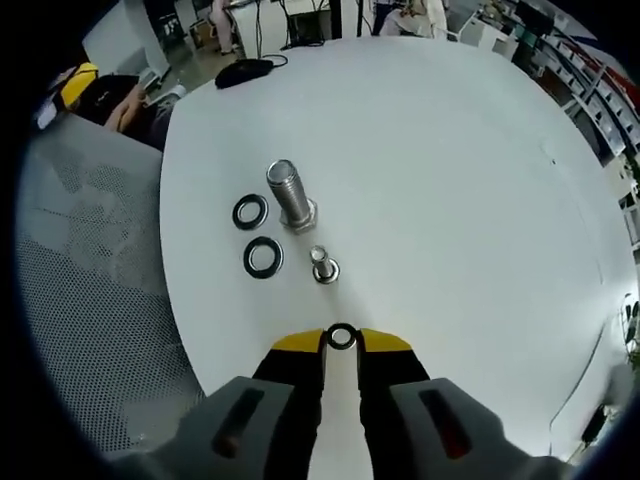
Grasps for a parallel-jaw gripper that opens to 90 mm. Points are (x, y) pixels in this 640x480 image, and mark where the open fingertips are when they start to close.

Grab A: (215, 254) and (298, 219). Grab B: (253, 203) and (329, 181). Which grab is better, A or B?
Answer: B

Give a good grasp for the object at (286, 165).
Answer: [[248, 210], [335, 180]]

